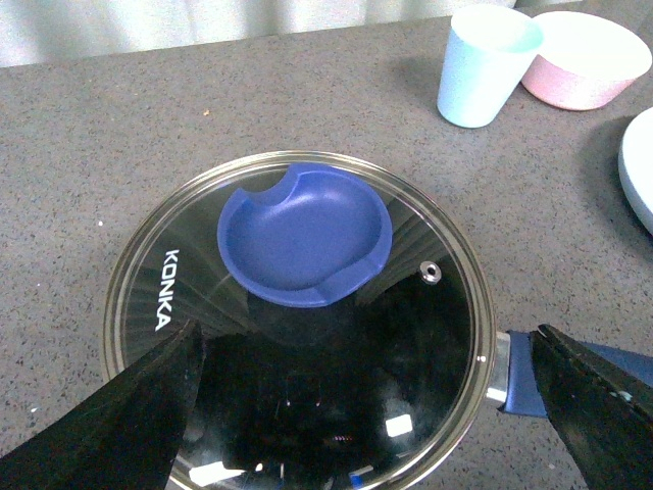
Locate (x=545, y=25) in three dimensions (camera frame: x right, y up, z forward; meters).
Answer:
(0.231, 0.238, 0.424)

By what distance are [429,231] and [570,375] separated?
4.65 inches

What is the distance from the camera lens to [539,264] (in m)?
0.29

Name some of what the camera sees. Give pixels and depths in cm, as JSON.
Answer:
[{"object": "blue knob", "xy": [304, 236], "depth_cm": 14.8}]

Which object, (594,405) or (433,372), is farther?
(433,372)

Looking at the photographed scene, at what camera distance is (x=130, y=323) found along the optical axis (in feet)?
0.54

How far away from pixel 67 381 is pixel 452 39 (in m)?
0.37

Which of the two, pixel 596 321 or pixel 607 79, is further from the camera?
pixel 607 79

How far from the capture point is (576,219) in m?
0.32

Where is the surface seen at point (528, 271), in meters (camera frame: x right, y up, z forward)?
(0.145, -0.014, 0.290)

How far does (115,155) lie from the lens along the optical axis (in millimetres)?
337

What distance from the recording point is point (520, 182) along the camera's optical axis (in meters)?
0.34

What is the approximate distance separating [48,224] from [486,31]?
1.283ft

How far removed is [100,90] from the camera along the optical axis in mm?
388

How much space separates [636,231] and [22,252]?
1.494ft

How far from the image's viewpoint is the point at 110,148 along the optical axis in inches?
13.49

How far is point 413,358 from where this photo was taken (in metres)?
0.17

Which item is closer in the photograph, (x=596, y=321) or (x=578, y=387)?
(x=578, y=387)
